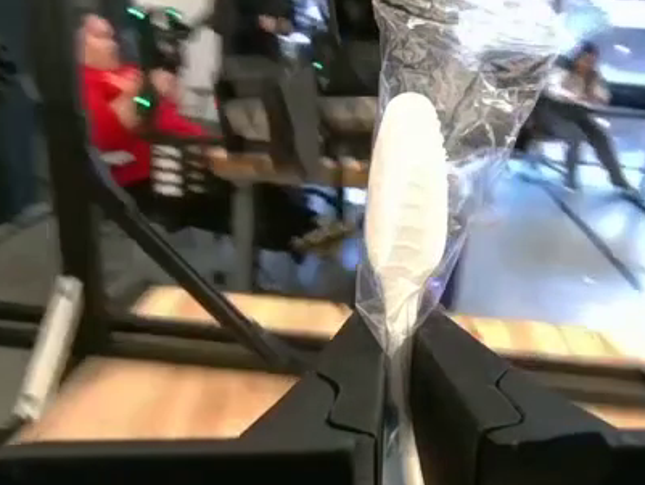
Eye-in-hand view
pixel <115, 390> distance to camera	23.6 inches
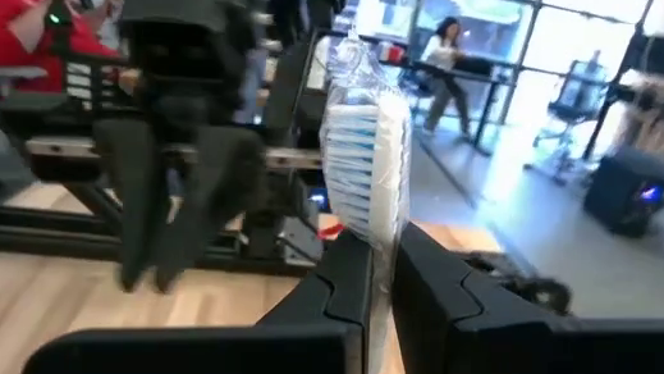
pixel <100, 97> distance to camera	59.4 inches
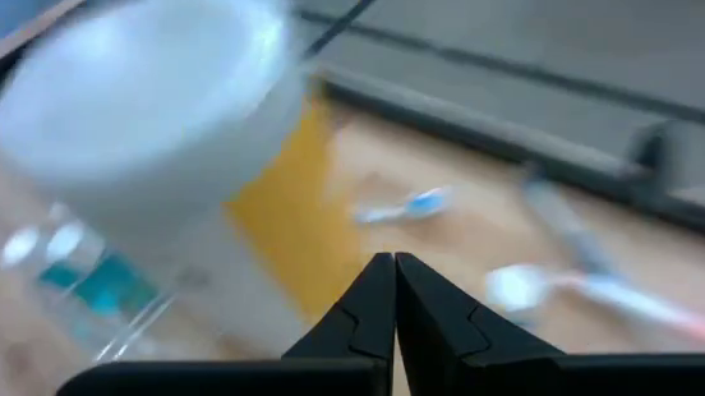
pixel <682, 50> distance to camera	58.1 inches
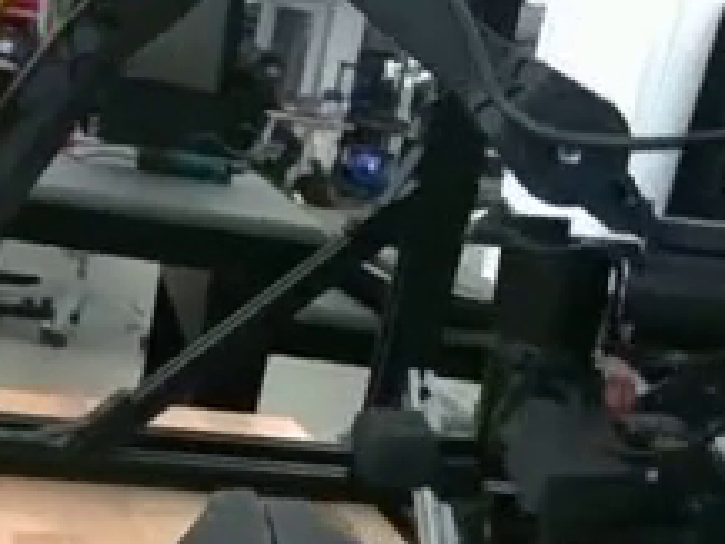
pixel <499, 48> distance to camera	22.7 inches
